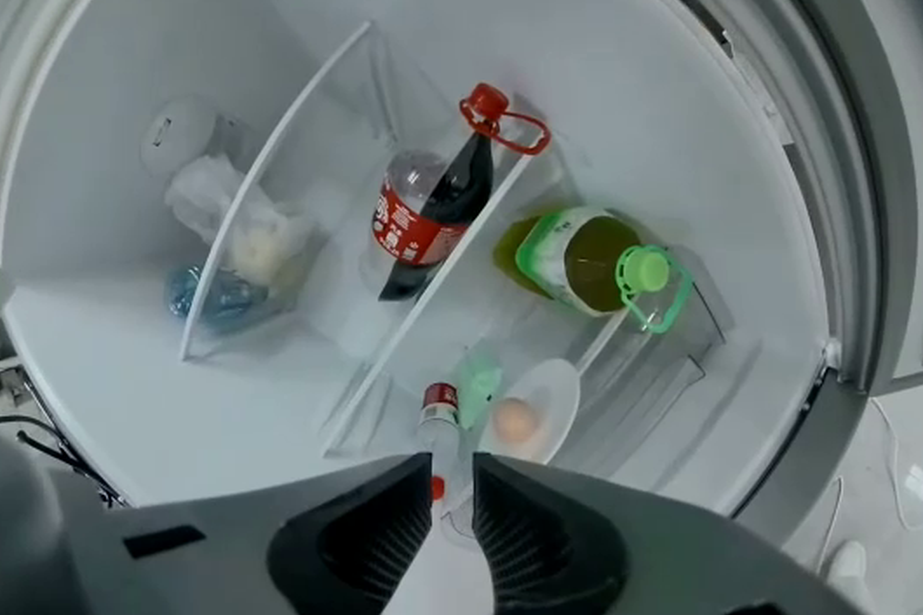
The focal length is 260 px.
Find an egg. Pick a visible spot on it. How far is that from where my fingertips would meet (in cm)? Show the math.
Where the fingertips would meet: at (432, 456), depth ~ 10.7 cm
Egg: at (514, 420), depth ~ 24.6 cm
Ahead = object depth - fingertip depth = 24.6 - 10.7 = 13.9 cm
Right of the fingertips ~ 7.1 cm
Down from the fingertips ~ 3.3 cm
Distance = sqrt(ahead**2 + right**2 + down**2) = sqrt(13.9**2 + 7.1**2 + 3.3**2) = 16.0 cm
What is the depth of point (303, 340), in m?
0.441
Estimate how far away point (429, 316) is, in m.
0.507
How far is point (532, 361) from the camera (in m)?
0.487
